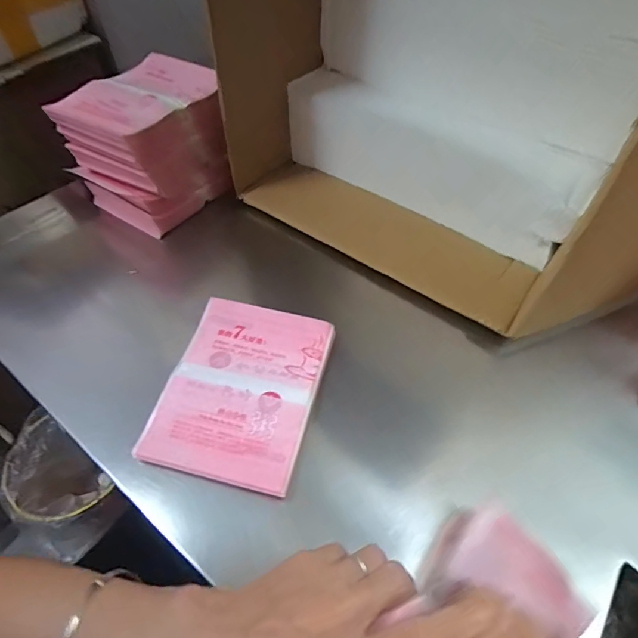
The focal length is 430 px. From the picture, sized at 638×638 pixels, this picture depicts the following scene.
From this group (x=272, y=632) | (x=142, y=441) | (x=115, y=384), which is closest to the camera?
(x=272, y=632)

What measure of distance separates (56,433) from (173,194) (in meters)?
0.605

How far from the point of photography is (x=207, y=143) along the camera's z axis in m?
0.507

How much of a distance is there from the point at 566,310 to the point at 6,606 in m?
0.472

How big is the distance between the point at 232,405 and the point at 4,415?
2.507 feet

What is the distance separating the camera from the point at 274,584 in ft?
0.829

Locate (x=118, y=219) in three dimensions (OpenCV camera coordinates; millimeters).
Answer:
(-252, -125, 541)

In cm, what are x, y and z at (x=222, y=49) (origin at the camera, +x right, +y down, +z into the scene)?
(-9.1, -25.6, 40.8)

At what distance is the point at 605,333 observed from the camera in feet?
1.498

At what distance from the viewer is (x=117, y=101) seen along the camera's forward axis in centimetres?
45.2

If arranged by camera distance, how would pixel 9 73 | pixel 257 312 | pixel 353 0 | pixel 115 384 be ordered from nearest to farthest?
pixel 257 312 → pixel 353 0 → pixel 9 73 → pixel 115 384

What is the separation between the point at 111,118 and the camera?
43.7 centimetres

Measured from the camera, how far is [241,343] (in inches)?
15.86

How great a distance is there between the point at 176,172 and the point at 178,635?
1.428 feet

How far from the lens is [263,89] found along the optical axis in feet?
1.643

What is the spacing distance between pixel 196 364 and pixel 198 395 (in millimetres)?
34

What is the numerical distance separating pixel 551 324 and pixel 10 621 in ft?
1.537

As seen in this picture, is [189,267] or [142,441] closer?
[142,441]

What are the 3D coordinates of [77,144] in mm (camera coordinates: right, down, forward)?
(-261, -188, 464)

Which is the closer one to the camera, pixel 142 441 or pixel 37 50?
pixel 142 441

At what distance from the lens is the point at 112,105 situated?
446 millimetres

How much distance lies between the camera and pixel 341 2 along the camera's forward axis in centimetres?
49.5

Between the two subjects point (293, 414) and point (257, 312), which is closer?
point (293, 414)
